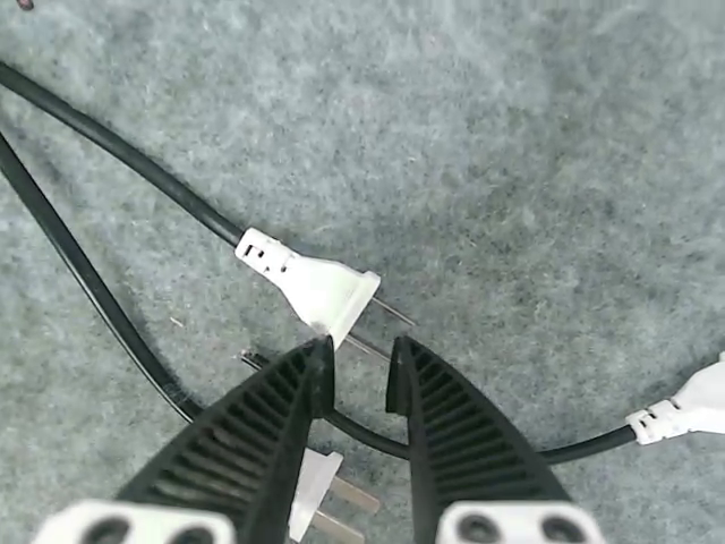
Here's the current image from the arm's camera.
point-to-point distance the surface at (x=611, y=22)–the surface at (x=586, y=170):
4 cm
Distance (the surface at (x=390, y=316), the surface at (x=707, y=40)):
12 cm
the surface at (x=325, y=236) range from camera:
15 cm
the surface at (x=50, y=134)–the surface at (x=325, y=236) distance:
8 cm
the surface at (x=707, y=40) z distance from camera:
15 cm
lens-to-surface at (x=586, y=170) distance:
15 cm
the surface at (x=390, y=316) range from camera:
16 cm
